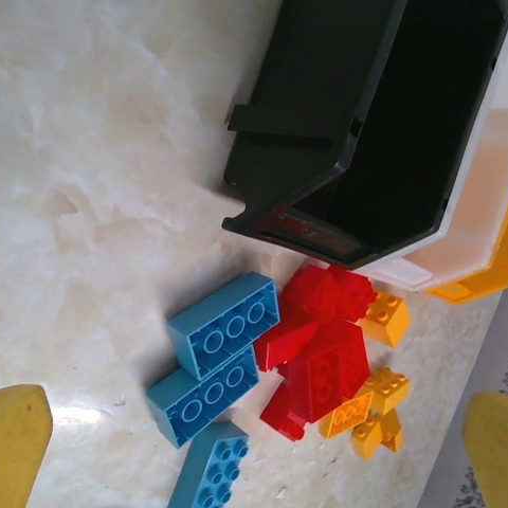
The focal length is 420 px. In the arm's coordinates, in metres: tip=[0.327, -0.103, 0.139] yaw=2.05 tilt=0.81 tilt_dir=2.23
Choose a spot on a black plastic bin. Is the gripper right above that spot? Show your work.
Black plastic bin: at (354, 126)
Going straight down, the gripper lands at: (47, 271)
Offset right in the image ≈ 0.098 m
Offset up in the image ≈ 0.059 m
Image right, in the arm's axes = (cos(yaw), sin(yaw)) = (cos(2.05), sin(2.05)) = (-0.461, 0.887)
Image up, in the arm's axes = (-sin(yaw), cos(yaw)) = (-0.887, -0.461)
Move = offset right × image right + offset up × image up = 0.098 × (-0.461, 0.887) + 0.059 × (-0.887, -0.461) = (-0.098, 0.060) m
New position = tip + move = (0.327, -0.103) + (-0.098, 0.060) = (0.229, -0.043) m
Distance to move = √((-0.098)² + 0.060²) = 0.115 m
Lined up (within 0.02 m)? 0.115 ≥ 0.02, so no
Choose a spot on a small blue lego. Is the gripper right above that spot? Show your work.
Small blue lego: at (211, 470)
Going straight down, the gripper lands at: (47, 271)
Offset right in the image ≈ 0.069 m
Offset up in the image ≈ -0.145 m
Image right, in the arm's axes = (cos(yaw), sin(yaw)) = (cos(2.05), sin(2.05)) = (-0.461, 0.887)
Image up, in the arm's axes = (-sin(yaw), cos(yaw)) = (-0.887, -0.461)
Move = offset right × image right + offset up × image up = 0.069 × (-0.461, 0.887) + (-0.145) × (-0.887, -0.461) = (0.097, 0.128) m
New position = tip + move = (0.327, -0.103) + (0.097, 0.128) = (0.424, 0.025) m
Distance to move = √(0.097² + 0.128²) = 0.161 m
Lined up (within 0.02 m)? 0.161 ≥ 0.02, so no
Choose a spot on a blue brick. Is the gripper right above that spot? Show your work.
Blue brick: at (184, 404)
Going straight down, the gripper lands at: (47, 271)
Offset right in the image ≈ 0.051 m
Offset up in the image ≈ -0.085 m
Image right, in the arm's axes = (cos(yaw), sin(yaw)) = (cos(2.05), sin(2.05)) = (-0.461, 0.887)
Image up, in the arm's axes = (-sin(yaw), cos(yaw)) = (-0.887, -0.461)
Move = offset right × image right + offset up × image up = 0.051 × (-0.461, 0.887) + (-0.085) × (-0.887, -0.461) = (0.052, 0.084) m
New position = tip + move = (0.327, -0.103) + (0.052, 0.084) = (0.379, -0.019) m
Distance to move = √(0.052² + 0.084²) = 0.099 m
Lined up (within 0.02 m)? 0.099 ≥ 0.02, so no
